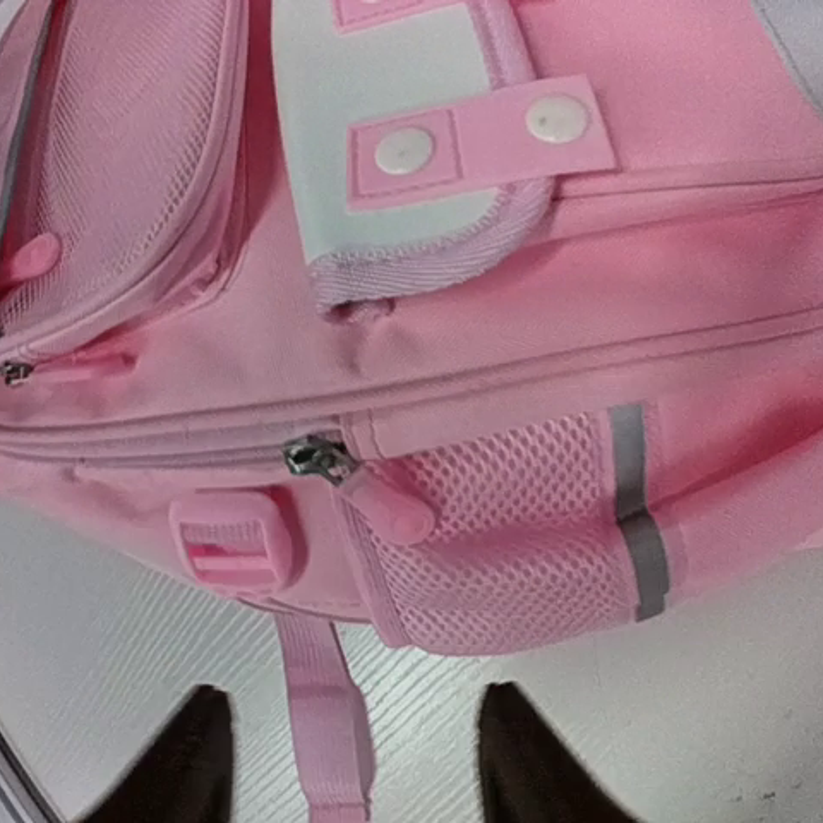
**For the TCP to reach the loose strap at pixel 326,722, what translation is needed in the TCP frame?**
left: 0.7 inches, down: 5.1 inches, forward: 3.3 inches

